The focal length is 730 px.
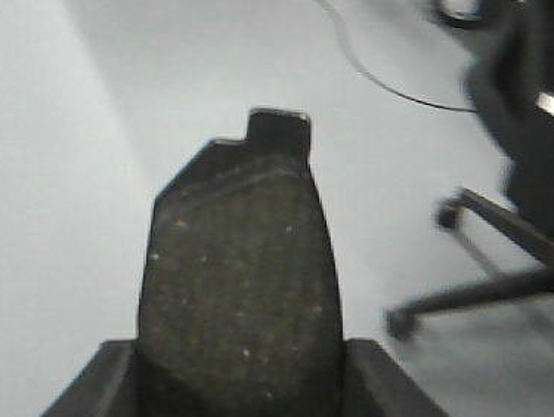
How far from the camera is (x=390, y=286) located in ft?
4.835

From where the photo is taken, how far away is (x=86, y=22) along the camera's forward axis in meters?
2.192

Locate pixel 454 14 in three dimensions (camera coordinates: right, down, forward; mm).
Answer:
(549, -605, 2313)

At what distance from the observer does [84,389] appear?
0.335ft

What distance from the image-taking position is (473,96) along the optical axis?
1.138 m

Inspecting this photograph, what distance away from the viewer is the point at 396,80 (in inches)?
80.86

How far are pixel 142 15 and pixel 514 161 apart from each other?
1.521 m

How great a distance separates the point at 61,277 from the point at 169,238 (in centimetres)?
136.2

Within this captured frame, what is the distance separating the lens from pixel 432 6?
2.348m

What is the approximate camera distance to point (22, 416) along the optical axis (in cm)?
118.1

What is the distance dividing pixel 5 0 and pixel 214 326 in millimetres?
2402

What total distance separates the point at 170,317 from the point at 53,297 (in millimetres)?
1334

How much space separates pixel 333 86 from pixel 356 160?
0.326 m

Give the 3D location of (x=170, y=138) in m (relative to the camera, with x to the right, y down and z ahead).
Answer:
(-0.262, -0.173, 1.783)

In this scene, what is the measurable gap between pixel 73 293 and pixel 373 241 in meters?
0.629

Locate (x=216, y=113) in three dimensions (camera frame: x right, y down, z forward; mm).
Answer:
(-156, -247, 1878)

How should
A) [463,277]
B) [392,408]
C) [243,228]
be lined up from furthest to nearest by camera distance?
[463,277] > [243,228] > [392,408]

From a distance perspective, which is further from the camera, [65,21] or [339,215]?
[65,21]

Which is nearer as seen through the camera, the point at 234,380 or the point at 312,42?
the point at 234,380

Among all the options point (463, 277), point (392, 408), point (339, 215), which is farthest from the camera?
point (339, 215)

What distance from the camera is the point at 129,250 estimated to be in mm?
1483

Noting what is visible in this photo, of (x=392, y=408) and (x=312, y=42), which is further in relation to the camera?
(x=312, y=42)

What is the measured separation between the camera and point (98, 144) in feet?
5.732
